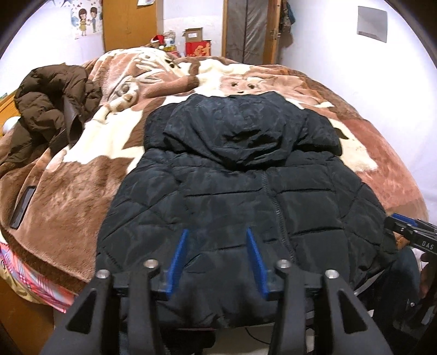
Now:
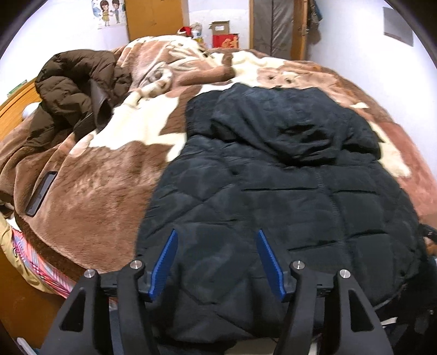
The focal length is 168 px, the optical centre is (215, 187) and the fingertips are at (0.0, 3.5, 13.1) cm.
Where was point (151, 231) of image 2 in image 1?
[107, 234]
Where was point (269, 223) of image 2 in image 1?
[207, 225]
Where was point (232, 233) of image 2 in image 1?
[173, 234]
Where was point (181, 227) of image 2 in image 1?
[129, 230]
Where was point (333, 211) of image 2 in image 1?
[275, 210]
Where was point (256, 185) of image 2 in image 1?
[198, 191]
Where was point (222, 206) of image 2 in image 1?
[165, 211]
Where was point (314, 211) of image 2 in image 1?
[253, 212]
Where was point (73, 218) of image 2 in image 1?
[50, 228]
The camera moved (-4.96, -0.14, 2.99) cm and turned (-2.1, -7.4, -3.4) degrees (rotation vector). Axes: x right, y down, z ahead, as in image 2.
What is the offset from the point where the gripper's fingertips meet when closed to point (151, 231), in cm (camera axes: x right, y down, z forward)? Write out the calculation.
Same point in image 1: (107, 234)
Lens distortion: too large to triangulate
Depth by eye ≈ 16.9 cm
Right of the camera ≈ -7.0 cm
Down from the camera ≈ 4.8 cm
Offset = (right, down, depth) − fingertips = (-7.0, 4.8, 16.9) − (0.0, 3.5, 13.1) = (-7.0, 1.3, 3.8) cm
Would the fingertips close on that exact spot? no
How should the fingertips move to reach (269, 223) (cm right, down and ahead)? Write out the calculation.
Same point in image 1: (207, 225)
Lens distortion: too large to triangulate
Depth by eye ≈ 18.7 cm
Right of the camera ≈ 6.3 cm
Down from the camera ≈ 4.3 cm
Offset = (right, down, depth) − fingertips = (6.3, 4.3, 18.7) − (0.0, 3.5, 13.1) = (6.3, 0.8, 5.6) cm
Would the fingertips close on that exact spot? no
